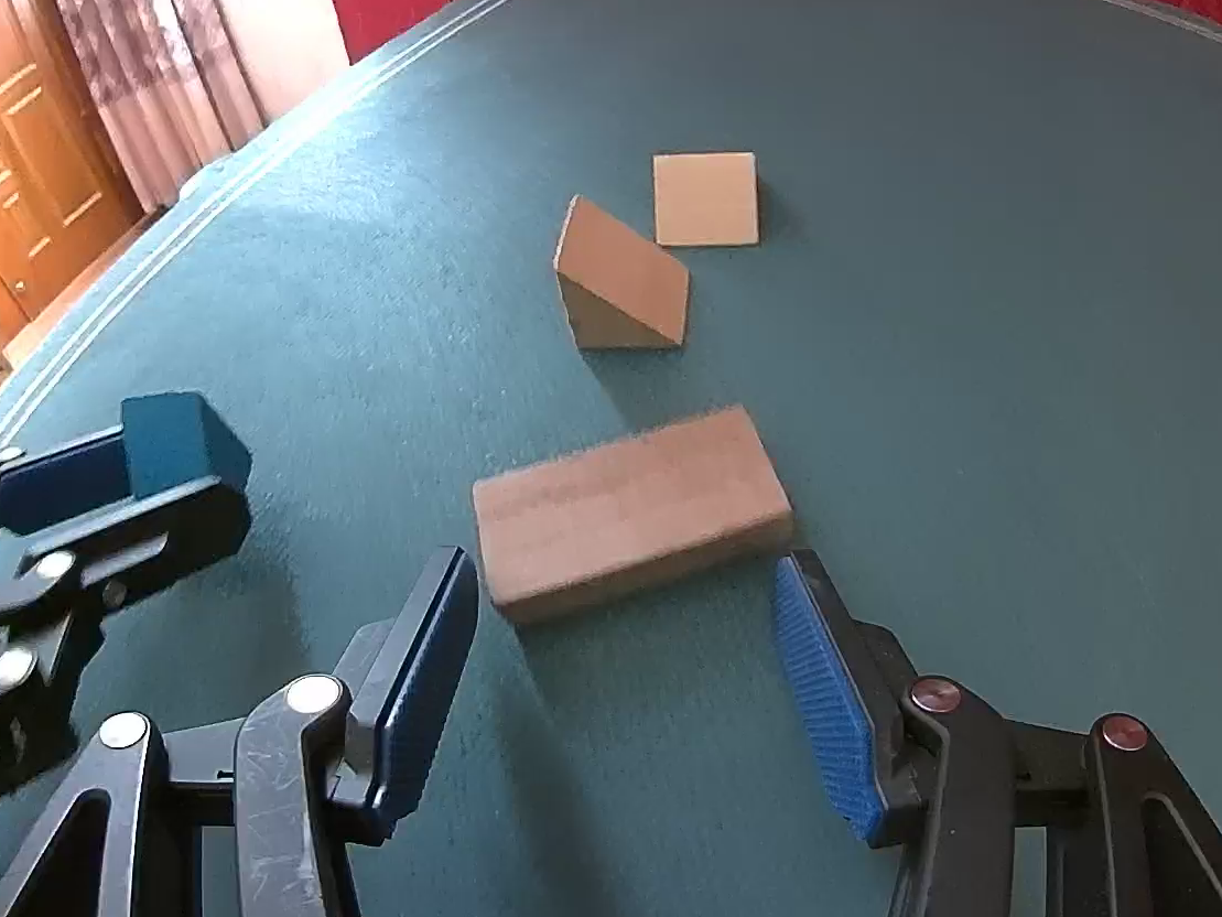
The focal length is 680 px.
[INFO] Euclidean distance the light wooden square block at pixel (706, 196) to the brown wooden block at pixel (627, 515): 10.5 centimetres.
[INFO] the light wooden square block at pixel (706, 196) width, estimated: 3.0 centimetres.
